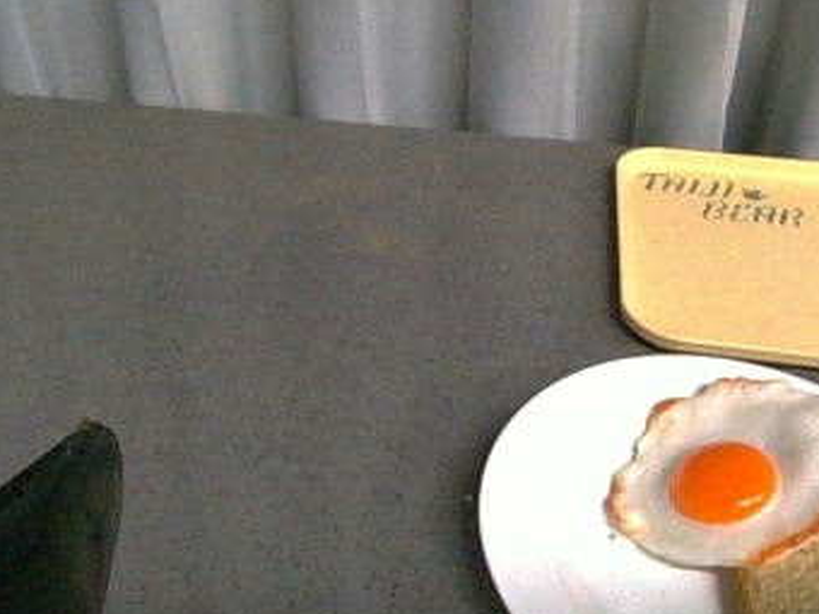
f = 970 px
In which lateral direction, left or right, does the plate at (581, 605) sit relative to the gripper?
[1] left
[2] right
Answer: [2]
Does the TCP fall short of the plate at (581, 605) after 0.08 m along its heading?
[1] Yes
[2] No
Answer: [1]
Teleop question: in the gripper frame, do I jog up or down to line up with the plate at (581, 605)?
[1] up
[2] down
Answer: [2]
